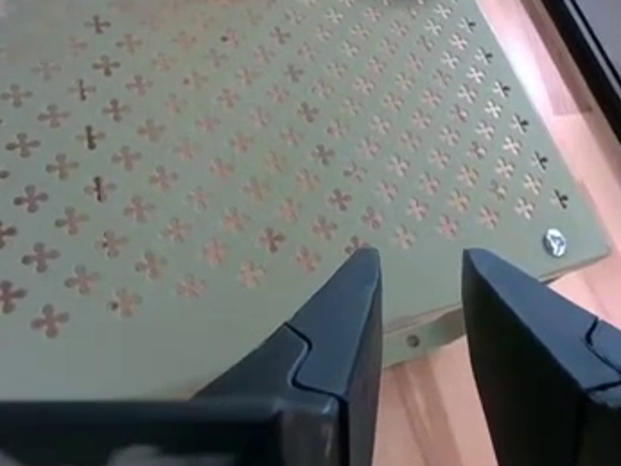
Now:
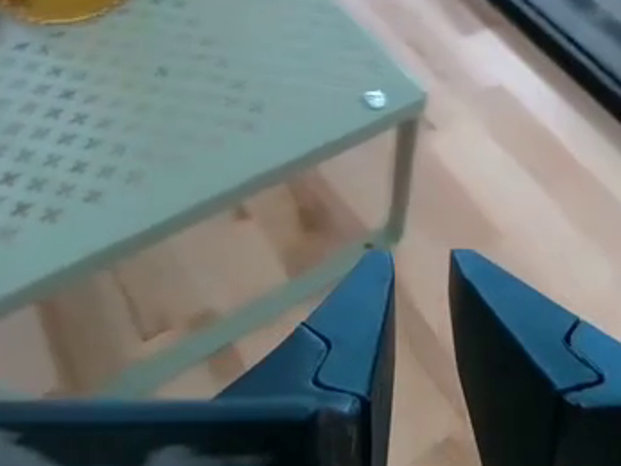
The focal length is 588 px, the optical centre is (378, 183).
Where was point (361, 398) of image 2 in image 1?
on the gripper
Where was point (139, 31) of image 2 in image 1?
[271, 35]
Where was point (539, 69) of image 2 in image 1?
[620, 176]
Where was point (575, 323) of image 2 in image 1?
on the gripper
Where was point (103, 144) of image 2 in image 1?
[200, 202]
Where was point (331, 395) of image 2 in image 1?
on the gripper
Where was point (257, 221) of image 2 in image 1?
hidden
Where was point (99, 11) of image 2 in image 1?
out of view
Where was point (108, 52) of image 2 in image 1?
[226, 54]
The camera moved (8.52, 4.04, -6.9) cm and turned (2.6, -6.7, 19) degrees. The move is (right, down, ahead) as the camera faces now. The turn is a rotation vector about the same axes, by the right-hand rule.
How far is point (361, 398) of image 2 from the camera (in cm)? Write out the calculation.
Match in image 1: it moves with the camera, so can't triangulate
Depth by eye ≈ 5.8 cm
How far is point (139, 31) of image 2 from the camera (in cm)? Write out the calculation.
Match in image 1: (271, 35)
Lens distortion: small
Corrected for the turn = (271, 35) rotated by (-2.6, 6.7, -19) degrees = (304, 95)
Shift in x = 304 − 139 = 165 px
Pixels from centre = 304 − 378 = -74 px
Depth = (focal length × move right − pixels from centre × move ahead) / shift = (588 × 8.52 − (-74) × (-6.9)) / 165 = (5009.76 − 510.6) / 165 = 4499.16 / 165 = 27.3 cm
